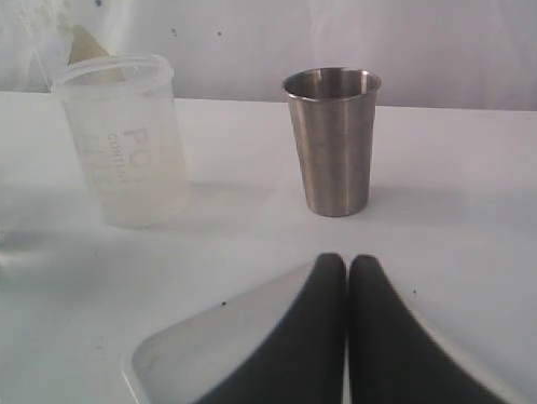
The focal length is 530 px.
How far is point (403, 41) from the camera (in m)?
0.748
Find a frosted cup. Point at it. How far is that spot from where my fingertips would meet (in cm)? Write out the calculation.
Where the fingertips would meet: at (346, 313), depth ~ 12.0 cm
Frosted cup: at (116, 97), depth ~ 44.0 cm
Forward = object depth - fingertip depth = 44.0 - 12.0 = 32.0 cm
Right of the fingertips ~ -18.5 cm
Down from the fingertips ~ -8.8 cm
Distance = sqrt(forward**2 + right**2 + down**2) = sqrt(32.0**2 + (-18.5)**2 + (-8.8)**2) = 38.0 cm
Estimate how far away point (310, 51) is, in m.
0.781
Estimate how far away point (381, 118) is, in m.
0.730
